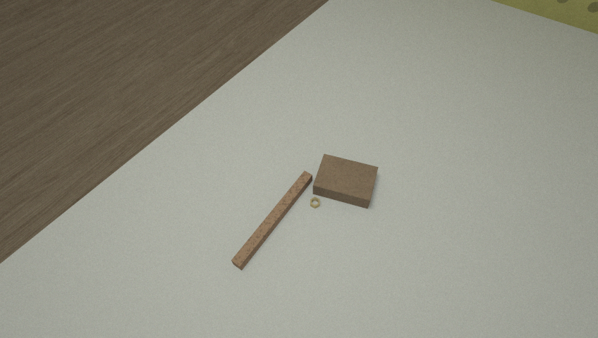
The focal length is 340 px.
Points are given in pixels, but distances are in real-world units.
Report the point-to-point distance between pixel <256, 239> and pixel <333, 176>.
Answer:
13 cm
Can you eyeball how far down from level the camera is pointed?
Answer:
56°
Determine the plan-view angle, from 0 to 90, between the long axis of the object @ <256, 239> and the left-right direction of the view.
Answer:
55°
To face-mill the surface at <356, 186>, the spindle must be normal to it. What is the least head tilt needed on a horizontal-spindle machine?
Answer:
90°
